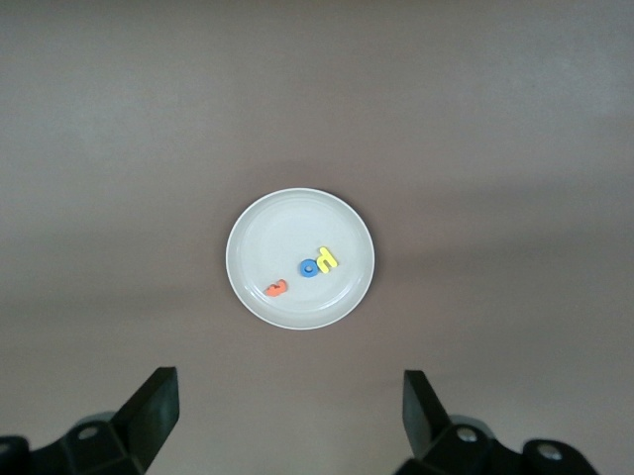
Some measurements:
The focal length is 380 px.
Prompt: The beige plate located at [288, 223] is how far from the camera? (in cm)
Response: Approximately 52.0 centimeters

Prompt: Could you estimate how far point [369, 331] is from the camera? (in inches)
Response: Approximately 22.2 inches

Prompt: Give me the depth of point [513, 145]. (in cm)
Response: Approximately 49.7 centimeters

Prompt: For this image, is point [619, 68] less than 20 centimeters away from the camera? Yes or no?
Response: No

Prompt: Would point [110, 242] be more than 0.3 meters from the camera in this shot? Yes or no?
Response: Yes

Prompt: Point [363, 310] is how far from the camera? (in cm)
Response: Approximately 55.5 centimeters

